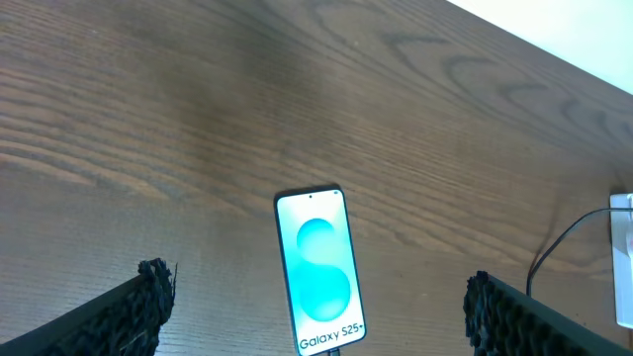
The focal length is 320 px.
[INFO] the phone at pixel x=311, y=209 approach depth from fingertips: 20.9 cm
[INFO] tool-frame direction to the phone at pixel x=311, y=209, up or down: down
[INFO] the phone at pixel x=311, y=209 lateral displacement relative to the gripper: 0.8 cm to the left
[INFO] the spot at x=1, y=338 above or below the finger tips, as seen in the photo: below
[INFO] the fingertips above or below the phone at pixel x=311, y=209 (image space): below
